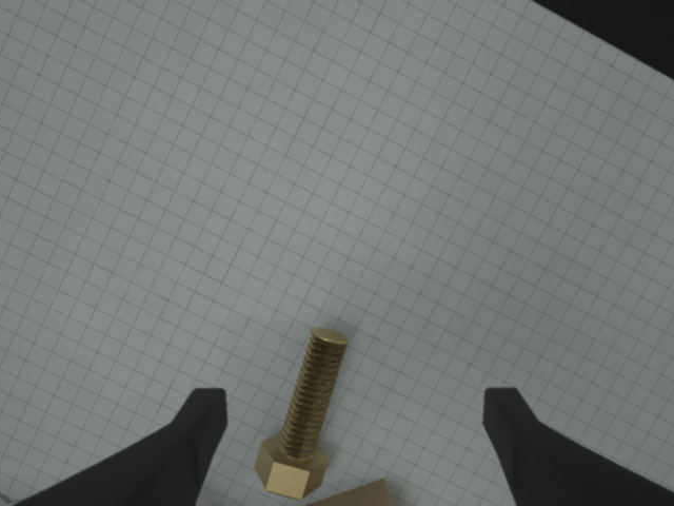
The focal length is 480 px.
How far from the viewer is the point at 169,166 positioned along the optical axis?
24.9 cm

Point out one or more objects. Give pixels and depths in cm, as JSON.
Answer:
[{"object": "bolt", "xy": [295, 448], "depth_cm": 23.6}]

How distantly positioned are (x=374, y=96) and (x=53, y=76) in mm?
163

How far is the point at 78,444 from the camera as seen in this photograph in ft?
0.868

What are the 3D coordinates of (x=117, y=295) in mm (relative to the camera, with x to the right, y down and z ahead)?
(-116, 23, 256)

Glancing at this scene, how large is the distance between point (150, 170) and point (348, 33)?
0.123m

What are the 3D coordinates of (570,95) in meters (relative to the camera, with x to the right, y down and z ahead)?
(0.120, -0.081, 0.240)

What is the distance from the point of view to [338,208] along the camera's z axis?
249mm

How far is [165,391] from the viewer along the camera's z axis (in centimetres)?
26.1

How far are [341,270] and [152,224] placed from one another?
0.334ft

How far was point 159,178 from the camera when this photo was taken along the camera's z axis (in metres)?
0.250

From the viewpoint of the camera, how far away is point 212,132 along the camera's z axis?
247mm

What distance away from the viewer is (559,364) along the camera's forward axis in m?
0.254

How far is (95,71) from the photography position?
245 millimetres

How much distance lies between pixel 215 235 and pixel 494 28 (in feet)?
0.584
